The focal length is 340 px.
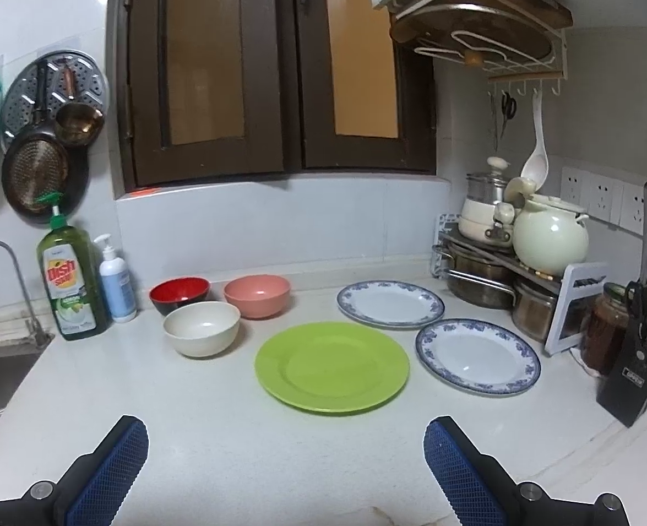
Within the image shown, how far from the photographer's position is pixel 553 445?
289 mm

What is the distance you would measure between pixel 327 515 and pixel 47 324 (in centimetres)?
69.6

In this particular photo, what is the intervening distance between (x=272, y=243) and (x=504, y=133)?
56.0cm

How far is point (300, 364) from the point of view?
17.65 inches

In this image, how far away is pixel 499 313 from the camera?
621mm

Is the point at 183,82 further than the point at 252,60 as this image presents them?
Yes

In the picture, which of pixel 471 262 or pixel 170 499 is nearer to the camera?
pixel 170 499

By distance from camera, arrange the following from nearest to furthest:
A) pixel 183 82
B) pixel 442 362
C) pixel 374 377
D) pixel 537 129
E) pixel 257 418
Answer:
pixel 257 418, pixel 374 377, pixel 442 362, pixel 537 129, pixel 183 82

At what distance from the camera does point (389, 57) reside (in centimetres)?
70.3

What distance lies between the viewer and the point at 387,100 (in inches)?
28.96

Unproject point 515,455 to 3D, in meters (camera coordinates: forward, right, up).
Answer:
(0.285, 0.220, -0.198)

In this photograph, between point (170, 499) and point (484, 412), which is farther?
point (484, 412)

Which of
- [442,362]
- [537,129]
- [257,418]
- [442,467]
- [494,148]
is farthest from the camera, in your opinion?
[494,148]

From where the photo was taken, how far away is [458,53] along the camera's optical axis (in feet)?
1.669

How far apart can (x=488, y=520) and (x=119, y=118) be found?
0.765m

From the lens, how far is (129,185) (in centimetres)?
61.3

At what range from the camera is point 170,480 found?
0.838 feet

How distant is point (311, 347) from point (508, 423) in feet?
0.984

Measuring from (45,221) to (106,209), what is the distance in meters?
0.140

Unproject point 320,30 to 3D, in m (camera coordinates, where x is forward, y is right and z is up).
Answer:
(0.626, 0.010, 0.523)

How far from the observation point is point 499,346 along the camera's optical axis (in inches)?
19.71

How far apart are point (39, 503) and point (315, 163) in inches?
28.67

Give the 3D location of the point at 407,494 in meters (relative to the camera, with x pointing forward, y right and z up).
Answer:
(0.253, 0.085, -0.208)
